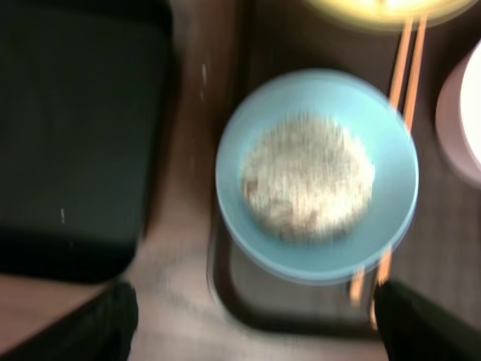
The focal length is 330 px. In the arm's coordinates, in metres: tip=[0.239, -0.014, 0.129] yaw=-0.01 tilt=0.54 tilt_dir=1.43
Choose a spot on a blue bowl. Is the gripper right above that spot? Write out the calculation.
Blue bowl: pixel (330, 93)
Going straight down, the gripper lands at: (237, 243)
Error right in the image ≈ 0.064 m
Error up in the image ≈ 0.108 m
Image right, in the arm's axes = (cos(yaw), sin(yaw)) = (cos(-0.01), sin(-0.01)) = (1.000, -0.010)
Image up, in the arm's axes = (-sin(yaw), cos(yaw)) = (0.010, 1.000)
Move = error right × image right + error up × image up = 0.064 × (1.000, -0.010) + 0.108 × (0.010, 1.000) = (0.065, 0.107) m
Target = tip + move = (0.239, -0.014) + (0.065, 0.107) = (0.304, 0.093) m
Distance to move = √(0.065² + 0.107²) = 0.125 m
Lined up (within 0.02 m)? 0.125 ≥ 0.02, so no
